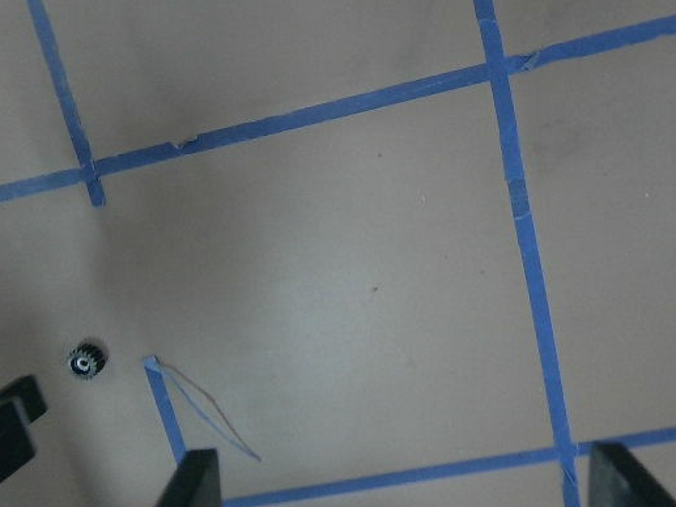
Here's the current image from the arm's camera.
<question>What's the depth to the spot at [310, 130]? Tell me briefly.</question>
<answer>It's roughly 0.350 m from the lens.</answer>
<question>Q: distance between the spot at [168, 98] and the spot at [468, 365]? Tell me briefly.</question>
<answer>0.241 m or so.</answer>
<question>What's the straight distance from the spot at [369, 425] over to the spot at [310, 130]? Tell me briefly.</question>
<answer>Somewhere around 0.191 m.</answer>
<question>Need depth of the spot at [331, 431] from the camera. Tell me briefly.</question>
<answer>Maybe 0.398 m.</answer>
